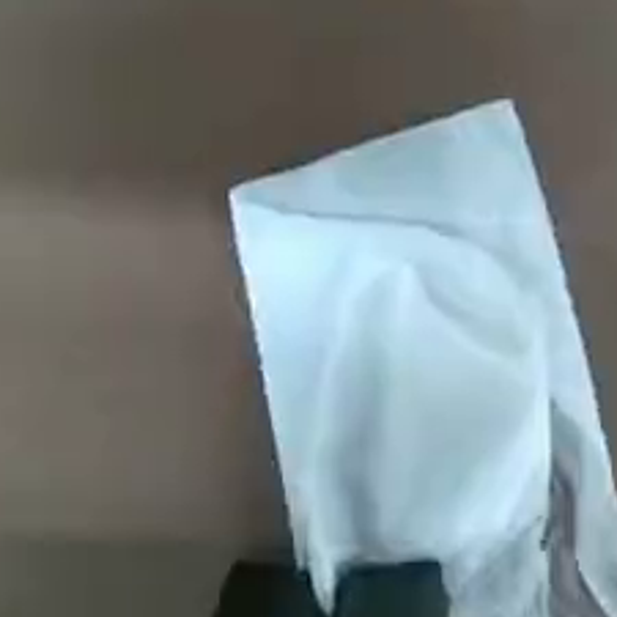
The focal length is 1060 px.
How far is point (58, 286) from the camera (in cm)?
15.5
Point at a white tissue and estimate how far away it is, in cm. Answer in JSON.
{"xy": [404, 275], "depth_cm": 15.5}
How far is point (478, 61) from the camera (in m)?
0.145
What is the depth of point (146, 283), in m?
0.155
